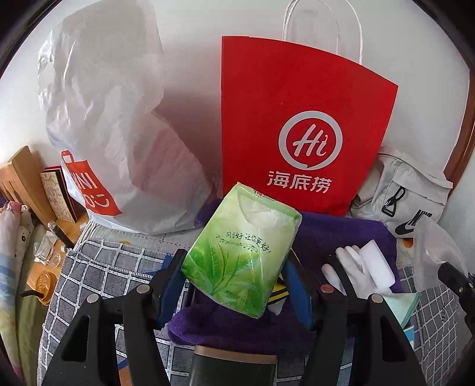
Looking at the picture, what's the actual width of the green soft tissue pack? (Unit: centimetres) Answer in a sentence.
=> In reality, the green soft tissue pack is 5.3 cm wide.
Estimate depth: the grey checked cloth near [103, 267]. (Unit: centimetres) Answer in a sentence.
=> In this image, the depth of the grey checked cloth near [103, 267] is roughly 22.3 cm.
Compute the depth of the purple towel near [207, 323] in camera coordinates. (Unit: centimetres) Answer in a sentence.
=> The range from the camera to the purple towel near [207, 323] is 18.9 cm.
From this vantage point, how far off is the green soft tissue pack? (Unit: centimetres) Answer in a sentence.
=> The depth of the green soft tissue pack is 10.0 cm.
